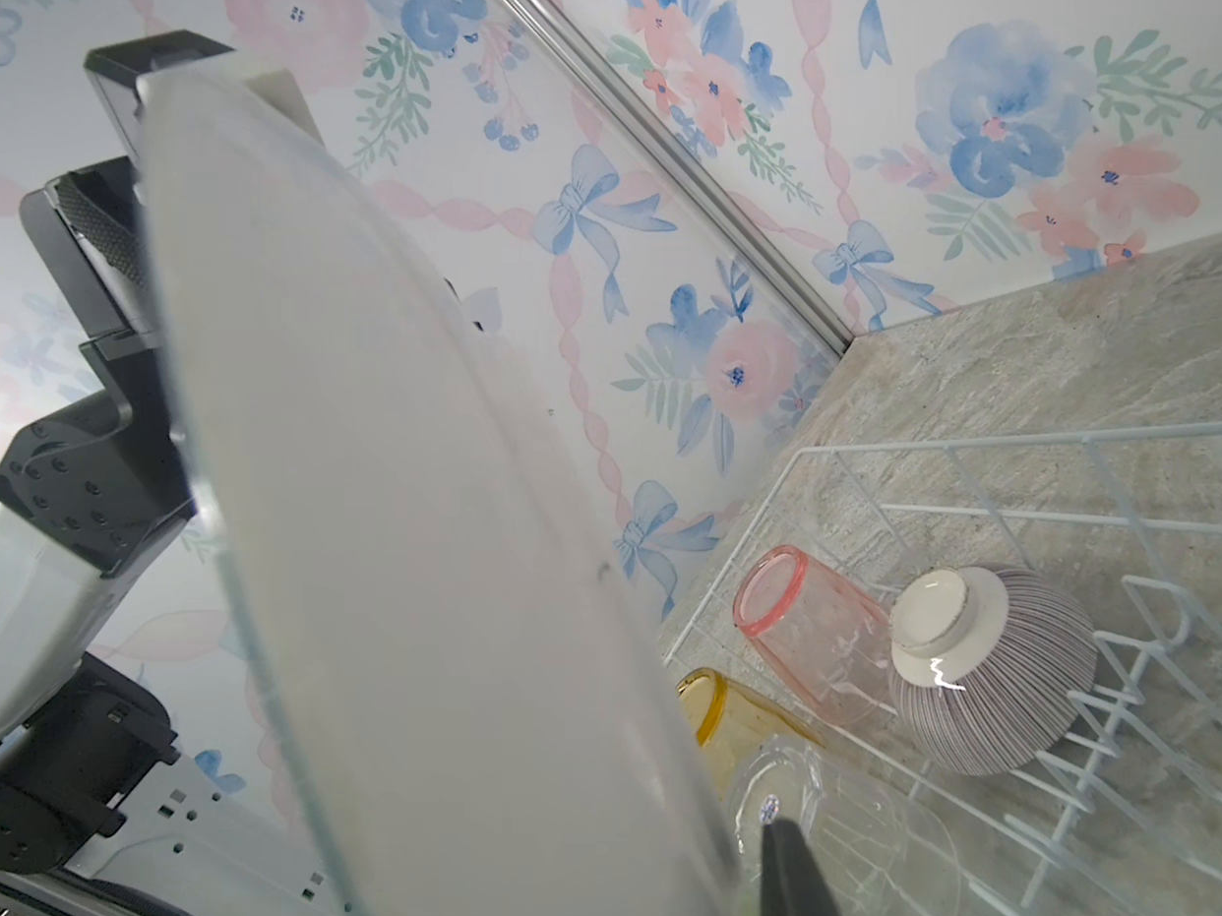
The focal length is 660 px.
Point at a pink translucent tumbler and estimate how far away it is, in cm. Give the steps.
Location: (809, 620)
Endpoints: (777, 675), (861, 591)
Apparent size = √((861 − 777)² + (675 − 591)²) = 119 px
Physical size ≈ 7.1 cm
Depth = focal length × physical size / apparent size = 660 × 7.1 / 119 = 39.4 cm
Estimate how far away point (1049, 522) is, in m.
0.433
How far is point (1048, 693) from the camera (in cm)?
30.5
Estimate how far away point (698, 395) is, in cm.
89.9
